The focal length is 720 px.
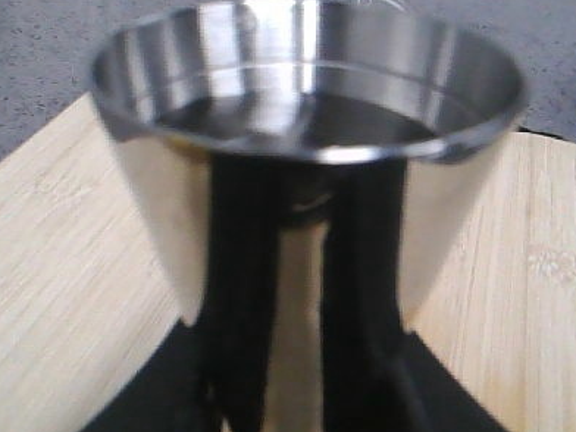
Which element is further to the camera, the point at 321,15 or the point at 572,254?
the point at 572,254

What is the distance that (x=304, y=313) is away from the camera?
7.1 cm

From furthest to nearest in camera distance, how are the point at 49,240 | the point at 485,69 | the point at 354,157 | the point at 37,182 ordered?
the point at 37,182 > the point at 49,240 > the point at 485,69 > the point at 354,157

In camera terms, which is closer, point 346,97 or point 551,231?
point 346,97

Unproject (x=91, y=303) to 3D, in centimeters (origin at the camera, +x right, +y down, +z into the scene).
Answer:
(-5.4, 2.4, 20.3)

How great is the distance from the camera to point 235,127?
94 millimetres

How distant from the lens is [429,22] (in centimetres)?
8.9

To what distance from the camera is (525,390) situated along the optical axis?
7.77 inches

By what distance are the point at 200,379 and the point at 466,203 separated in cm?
3.9

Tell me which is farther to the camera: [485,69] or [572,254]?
[572,254]

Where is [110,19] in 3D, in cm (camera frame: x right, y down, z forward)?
(-9.6, -10.6, 38.6)

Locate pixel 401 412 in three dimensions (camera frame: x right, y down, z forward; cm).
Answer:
(1.3, 2.1, 8.3)

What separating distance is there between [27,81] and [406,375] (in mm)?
284

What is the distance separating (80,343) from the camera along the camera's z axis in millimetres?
192

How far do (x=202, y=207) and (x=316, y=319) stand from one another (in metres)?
0.02

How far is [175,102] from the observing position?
0.295ft

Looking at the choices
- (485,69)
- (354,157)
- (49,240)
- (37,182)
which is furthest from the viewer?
(37,182)

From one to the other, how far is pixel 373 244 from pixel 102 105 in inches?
1.11

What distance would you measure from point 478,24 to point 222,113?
15.16 inches

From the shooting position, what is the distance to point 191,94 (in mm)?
91

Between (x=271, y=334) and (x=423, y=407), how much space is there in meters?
0.02

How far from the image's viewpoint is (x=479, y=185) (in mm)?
68

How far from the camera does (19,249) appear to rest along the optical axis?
0.22m
